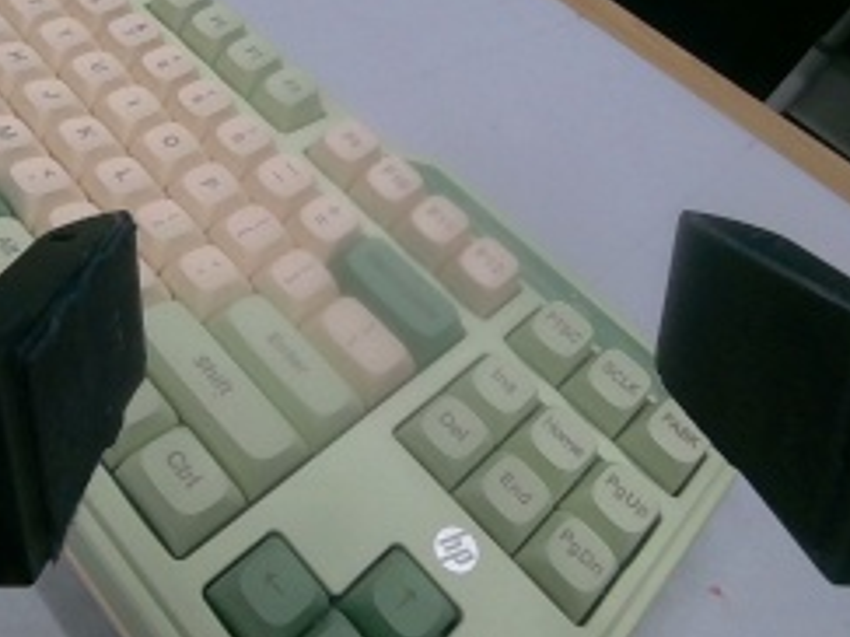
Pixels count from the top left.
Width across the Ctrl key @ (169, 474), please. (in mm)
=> 18mm
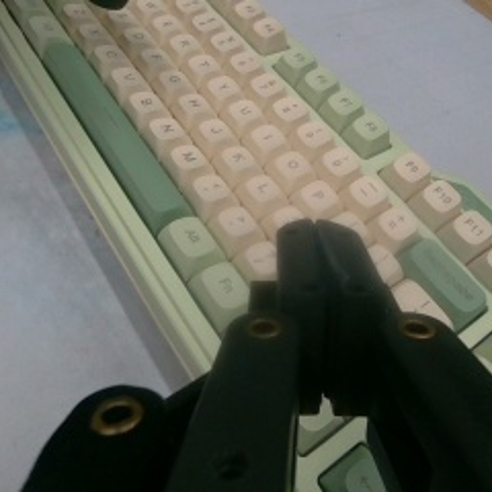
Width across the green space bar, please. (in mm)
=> 16mm
